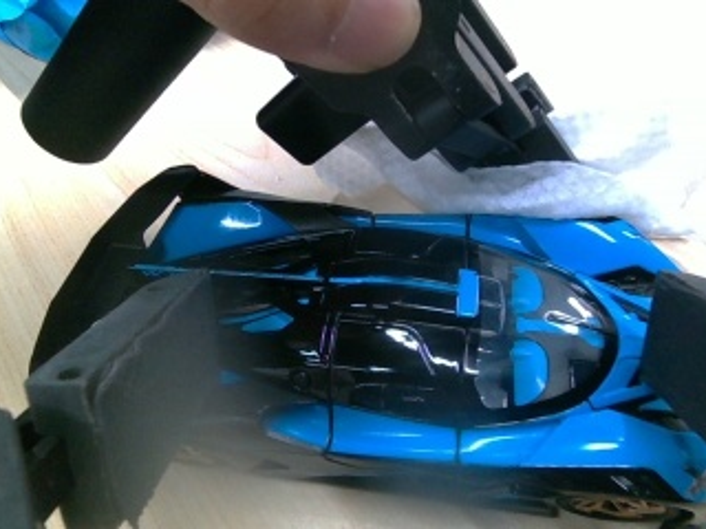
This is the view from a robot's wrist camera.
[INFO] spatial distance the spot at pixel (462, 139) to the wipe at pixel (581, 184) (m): 0.035
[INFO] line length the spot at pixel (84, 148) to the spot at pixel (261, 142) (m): 0.069
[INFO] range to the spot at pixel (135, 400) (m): 0.062
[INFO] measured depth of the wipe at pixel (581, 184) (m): 0.110
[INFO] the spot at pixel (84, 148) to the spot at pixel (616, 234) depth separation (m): 0.023
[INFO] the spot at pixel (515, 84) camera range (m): 0.128
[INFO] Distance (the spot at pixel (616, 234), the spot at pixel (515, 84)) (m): 0.049
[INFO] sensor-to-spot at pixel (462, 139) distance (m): 0.097
